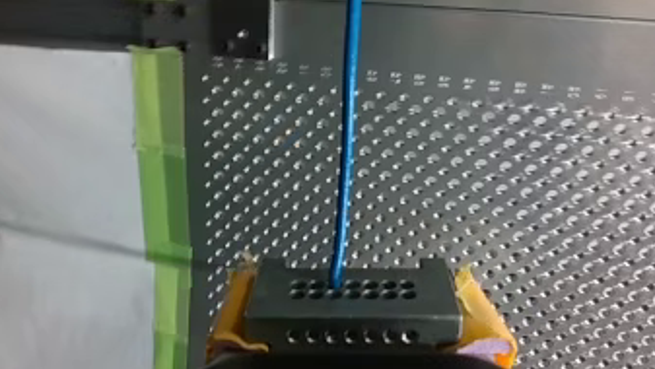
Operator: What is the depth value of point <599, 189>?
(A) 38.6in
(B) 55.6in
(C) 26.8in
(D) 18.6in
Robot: D
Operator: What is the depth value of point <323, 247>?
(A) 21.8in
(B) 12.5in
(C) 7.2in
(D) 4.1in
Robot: A
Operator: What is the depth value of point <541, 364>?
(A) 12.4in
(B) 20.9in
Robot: B
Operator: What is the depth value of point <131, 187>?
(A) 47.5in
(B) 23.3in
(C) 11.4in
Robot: B
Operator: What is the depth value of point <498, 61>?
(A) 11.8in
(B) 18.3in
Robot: B
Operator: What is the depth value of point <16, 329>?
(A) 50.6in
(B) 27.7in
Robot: B
